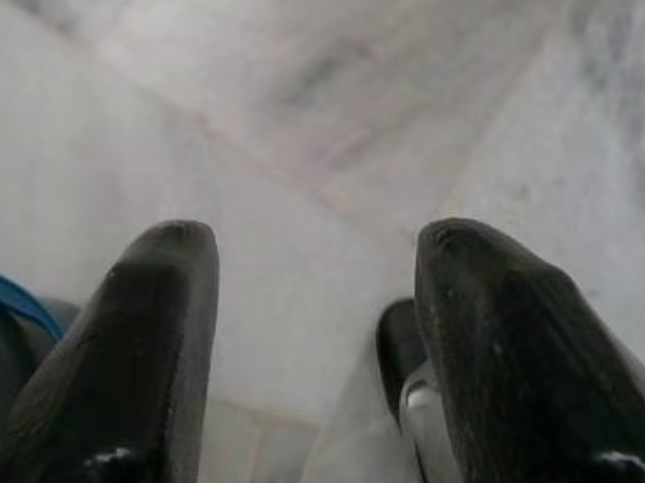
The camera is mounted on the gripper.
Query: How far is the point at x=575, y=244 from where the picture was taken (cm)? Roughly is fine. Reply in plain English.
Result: Around 62 cm.
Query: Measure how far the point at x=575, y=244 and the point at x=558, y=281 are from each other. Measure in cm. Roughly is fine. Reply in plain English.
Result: They're about 58 cm apart.
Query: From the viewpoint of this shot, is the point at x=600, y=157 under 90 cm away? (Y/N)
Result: Y
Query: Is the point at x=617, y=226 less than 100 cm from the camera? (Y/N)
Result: Y
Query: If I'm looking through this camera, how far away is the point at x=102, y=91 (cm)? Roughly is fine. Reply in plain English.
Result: 68 cm, roughly.
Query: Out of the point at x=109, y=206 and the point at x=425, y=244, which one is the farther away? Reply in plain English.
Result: My answer is the point at x=109, y=206.
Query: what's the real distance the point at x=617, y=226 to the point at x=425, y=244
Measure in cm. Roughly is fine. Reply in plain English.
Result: Somewhere around 57 cm.
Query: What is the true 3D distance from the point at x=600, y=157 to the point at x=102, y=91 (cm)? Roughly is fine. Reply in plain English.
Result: The distance is about 49 cm.
